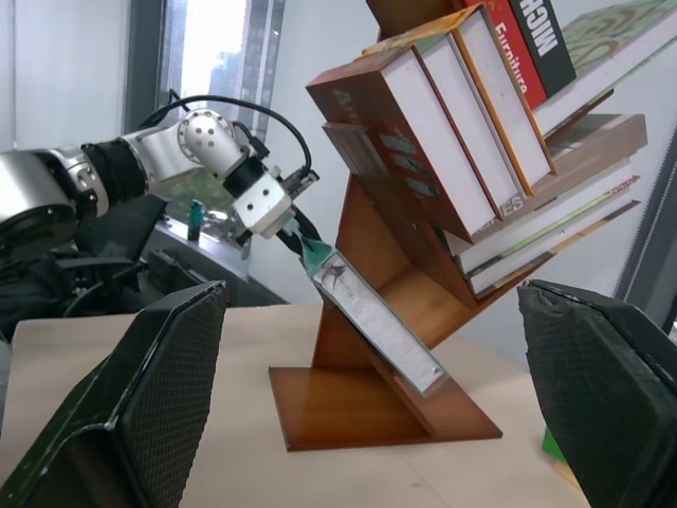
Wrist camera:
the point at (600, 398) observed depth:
7.0 cm.
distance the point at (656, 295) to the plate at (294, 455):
Not in view.
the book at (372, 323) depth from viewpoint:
38.1 cm.
